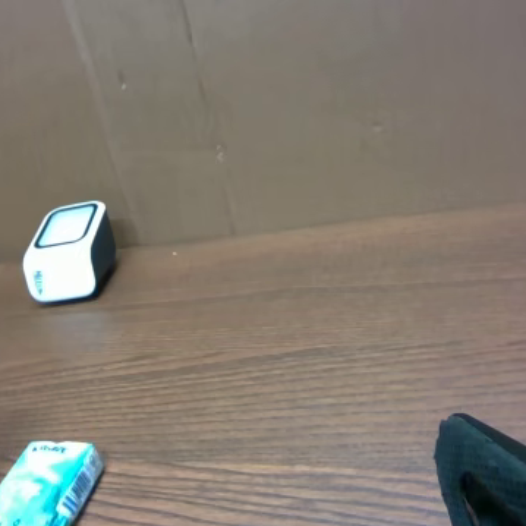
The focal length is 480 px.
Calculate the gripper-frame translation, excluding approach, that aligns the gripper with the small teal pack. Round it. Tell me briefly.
Jog 10 cm left and 18 cm down.
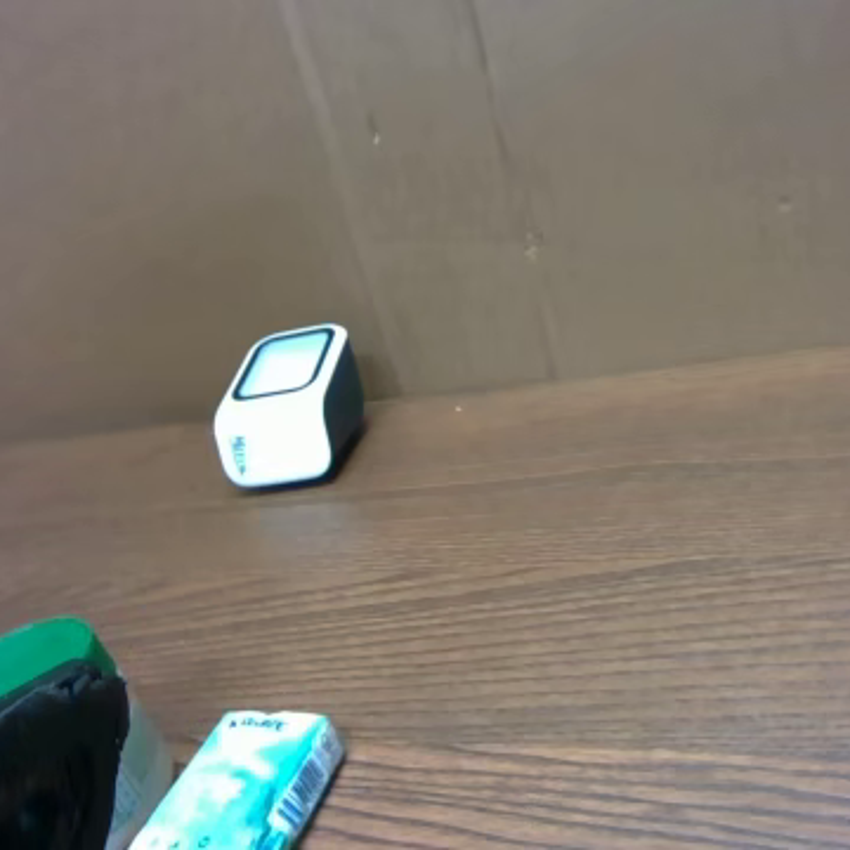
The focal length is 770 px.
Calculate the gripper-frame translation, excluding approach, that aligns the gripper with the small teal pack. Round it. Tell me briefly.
Jog 10 cm left and 18 cm down.
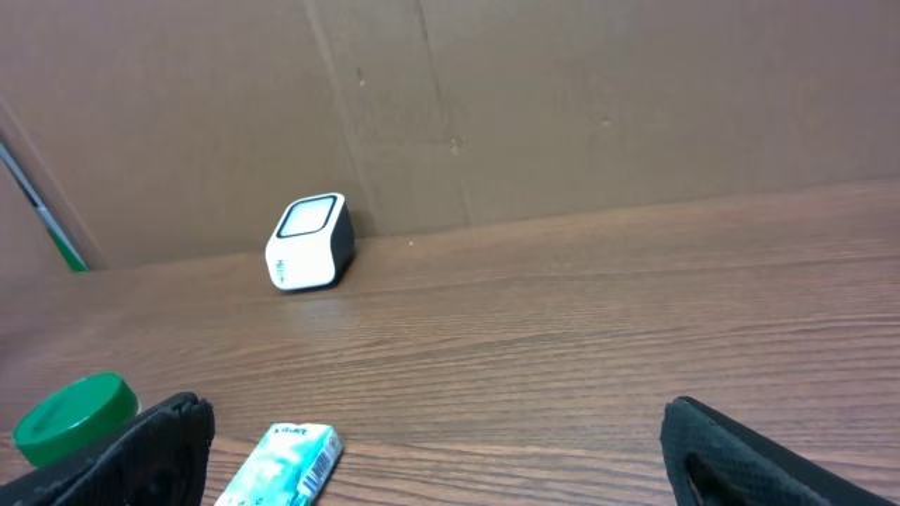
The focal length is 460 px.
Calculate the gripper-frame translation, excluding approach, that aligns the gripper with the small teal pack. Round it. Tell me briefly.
Jog 11 cm left and 18 cm down.
